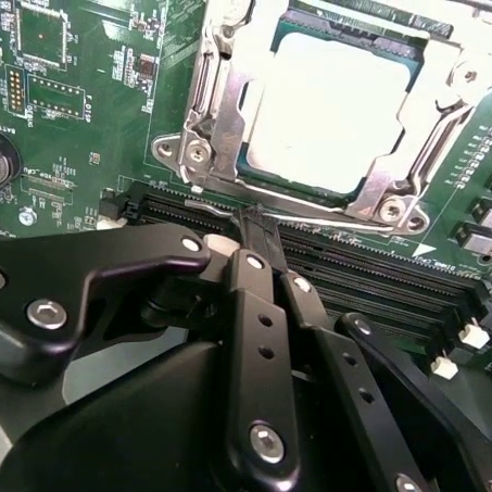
Width-wise, the chip comes in at 0.044 metres.
The direct distance between the chip at (328, 104) and the green board at (88, 64) works out to 0.078 metres.
